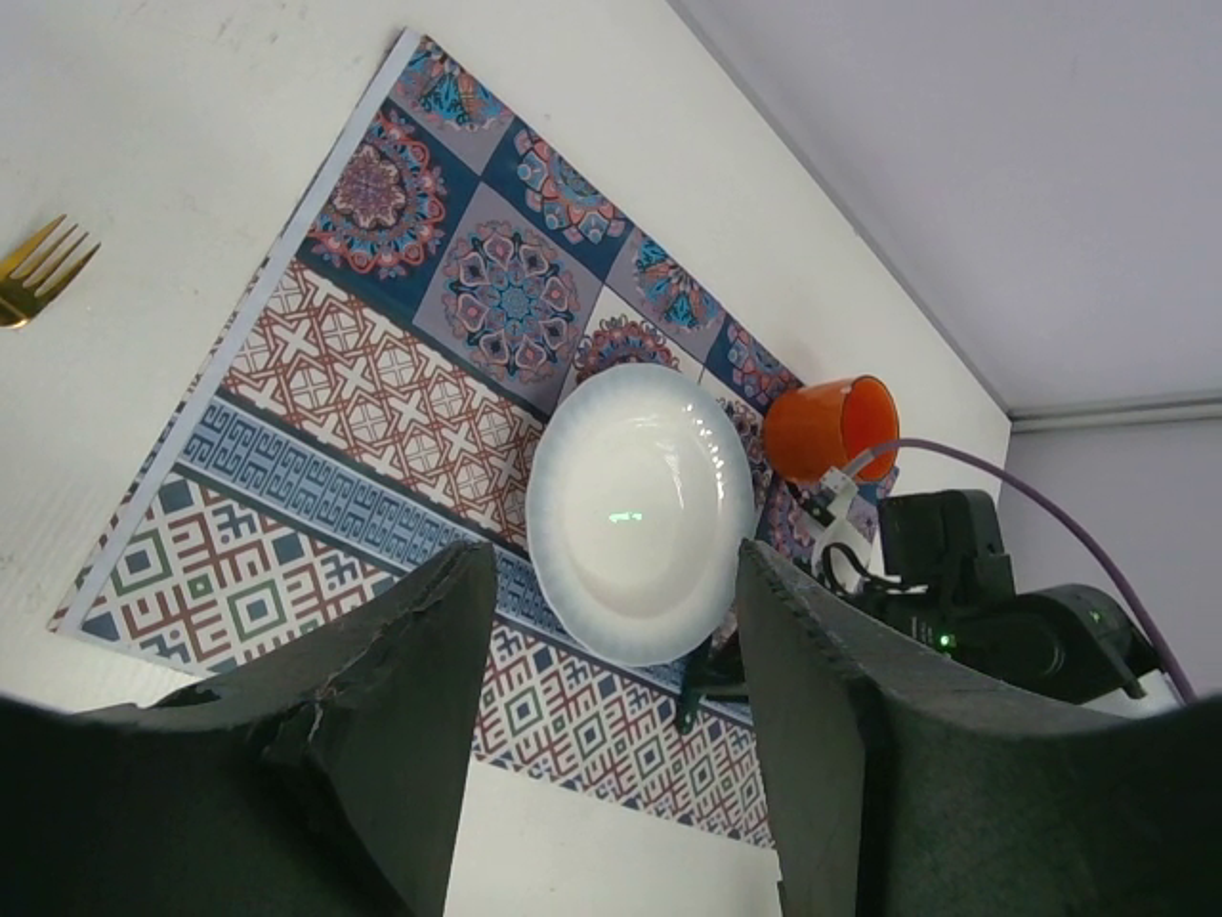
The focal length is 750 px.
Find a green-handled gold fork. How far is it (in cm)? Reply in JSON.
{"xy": [31, 277], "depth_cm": 34.0}
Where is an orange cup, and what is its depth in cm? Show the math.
Position in the image: (821, 425)
Opposite edges: (766, 455), (887, 390)
Span in the image = √((887 - 766)² + (455 - 390)²) = 137 px
Physical span ≈ 11.7 cm
Depth = focal length × physical span / span in the image = 750 × 11.7 / 137 = 64.1 cm
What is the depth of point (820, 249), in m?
0.733
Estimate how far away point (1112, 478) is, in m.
0.912
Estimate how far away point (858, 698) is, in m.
0.074
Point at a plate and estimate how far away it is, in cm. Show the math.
Position in the image: (638, 491)
Opposite edges: (602, 657), (673, 372)
Span in the image = √((673 - 602)² + (657 - 372)²) = 294 px
Physical span ≈ 20.5 cm
Depth = focal length × physical span / span in the image = 750 × 20.5 / 294 = 52.3 cm
